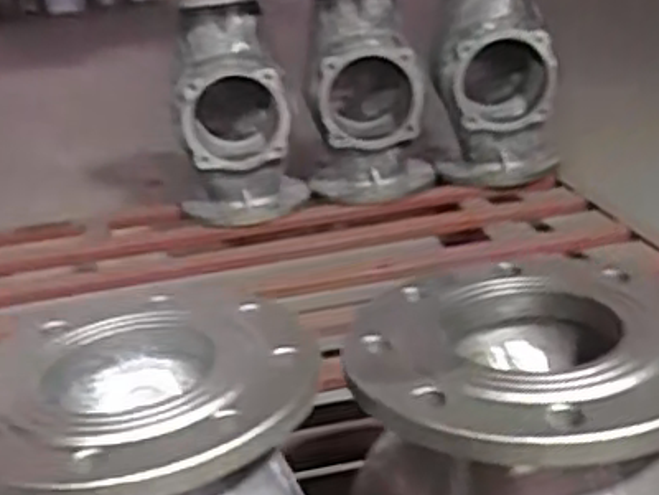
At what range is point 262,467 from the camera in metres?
0.53

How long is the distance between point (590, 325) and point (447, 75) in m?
0.91

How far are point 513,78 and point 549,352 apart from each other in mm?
1075

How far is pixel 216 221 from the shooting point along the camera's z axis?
1.56 meters

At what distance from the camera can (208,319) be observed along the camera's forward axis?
58.2 centimetres

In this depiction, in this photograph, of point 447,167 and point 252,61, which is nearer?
point 252,61

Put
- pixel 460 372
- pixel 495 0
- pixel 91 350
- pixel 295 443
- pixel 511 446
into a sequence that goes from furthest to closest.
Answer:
1. pixel 495 0
2. pixel 295 443
3. pixel 91 350
4. pixel 460 372
5. pixel 511 446

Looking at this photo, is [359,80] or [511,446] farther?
[359,80]

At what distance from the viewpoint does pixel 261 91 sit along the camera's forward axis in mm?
1507

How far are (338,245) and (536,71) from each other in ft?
1.41

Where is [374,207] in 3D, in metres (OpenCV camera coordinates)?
(0.078, -0.069, 1.590)

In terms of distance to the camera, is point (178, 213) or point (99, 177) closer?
point (178, 213)

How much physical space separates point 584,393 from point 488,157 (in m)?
1.22

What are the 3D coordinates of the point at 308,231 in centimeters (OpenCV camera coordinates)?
(-3.5, -2.7, 157.6)

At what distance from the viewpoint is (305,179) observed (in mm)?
1626

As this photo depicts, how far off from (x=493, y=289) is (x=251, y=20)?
104.2 centimetres

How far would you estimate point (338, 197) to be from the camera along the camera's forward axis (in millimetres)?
1591

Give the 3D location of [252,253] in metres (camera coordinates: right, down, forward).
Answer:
(-0.127, 0.009, 1.537)

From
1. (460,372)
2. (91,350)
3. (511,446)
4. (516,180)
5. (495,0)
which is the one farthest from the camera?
(516,180)

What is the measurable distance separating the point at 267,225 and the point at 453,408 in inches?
43.56

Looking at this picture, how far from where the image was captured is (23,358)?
0.56 meters

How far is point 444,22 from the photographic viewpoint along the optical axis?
4.817 ft

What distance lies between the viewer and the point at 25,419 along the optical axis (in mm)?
498
